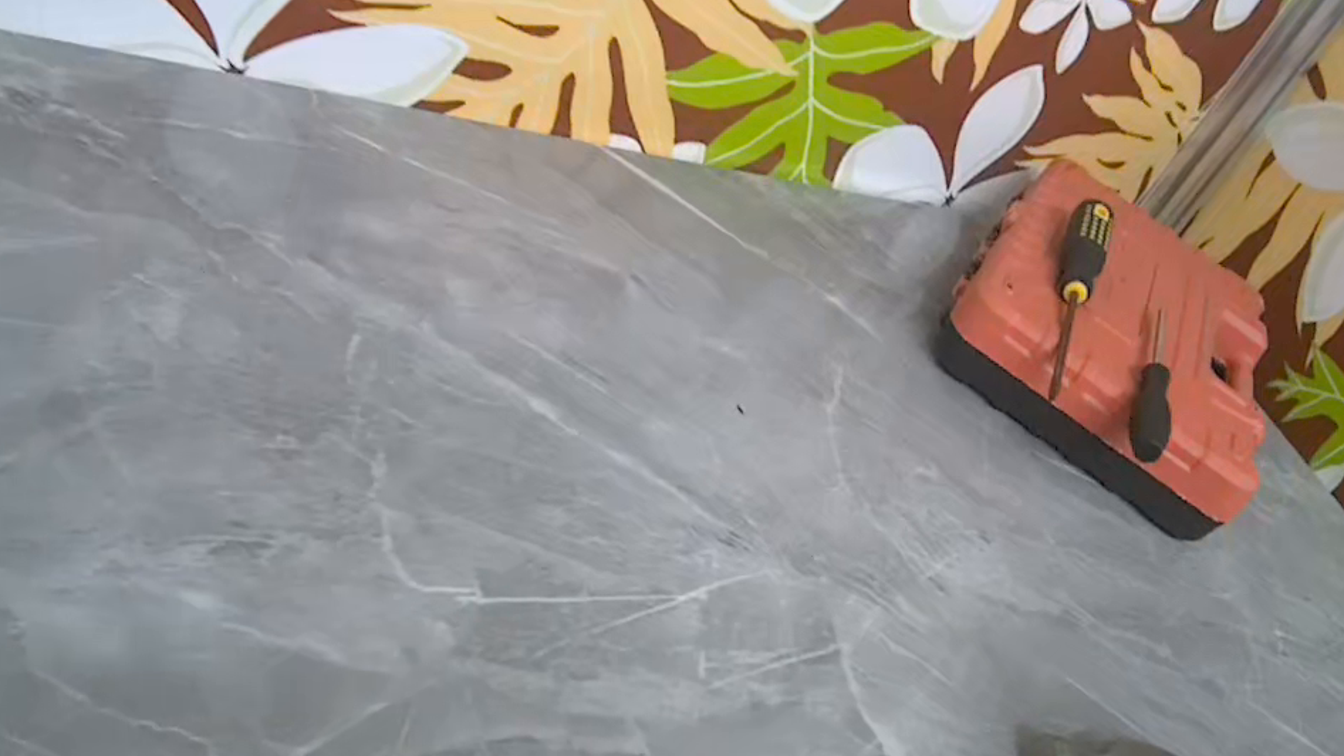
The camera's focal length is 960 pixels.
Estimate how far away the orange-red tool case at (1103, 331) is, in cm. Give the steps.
Actual size ≈ 19.2 cm
Endpoints: (987, 246), (1259, 446)
Size in the image = √((1259 - 987)² + (446 - 246)²) = 338 px
Depth = focal length × actual size / size in the image = 960 × 19.2 / 338 = 54.5 cm
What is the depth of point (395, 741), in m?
0.300
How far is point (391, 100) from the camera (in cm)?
54.0
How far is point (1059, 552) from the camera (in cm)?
50.7
